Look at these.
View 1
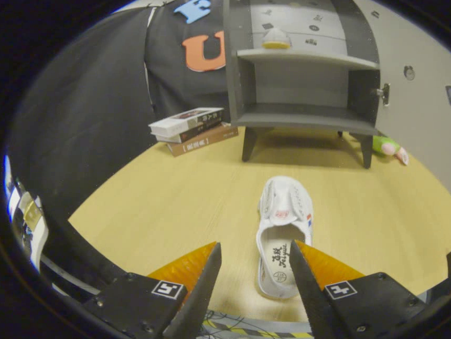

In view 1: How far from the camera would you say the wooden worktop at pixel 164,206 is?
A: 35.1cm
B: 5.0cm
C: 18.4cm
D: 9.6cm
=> A
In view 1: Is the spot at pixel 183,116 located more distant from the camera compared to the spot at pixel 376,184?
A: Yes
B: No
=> A
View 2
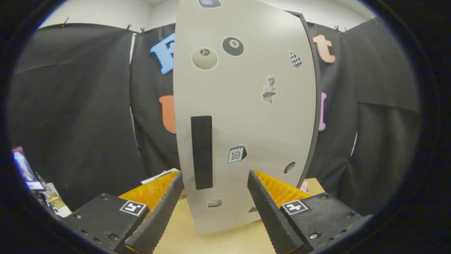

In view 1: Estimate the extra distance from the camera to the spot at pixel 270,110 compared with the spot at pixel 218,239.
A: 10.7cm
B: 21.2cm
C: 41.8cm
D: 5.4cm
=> B
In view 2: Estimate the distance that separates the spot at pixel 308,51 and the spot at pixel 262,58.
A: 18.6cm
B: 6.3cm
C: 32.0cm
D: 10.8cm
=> A
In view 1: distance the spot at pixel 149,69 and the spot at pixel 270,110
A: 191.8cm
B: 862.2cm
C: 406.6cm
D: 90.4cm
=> D
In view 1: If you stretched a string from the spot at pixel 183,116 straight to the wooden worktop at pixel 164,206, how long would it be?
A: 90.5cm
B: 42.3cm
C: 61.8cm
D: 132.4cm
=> B
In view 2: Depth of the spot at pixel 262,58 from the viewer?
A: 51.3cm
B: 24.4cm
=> B
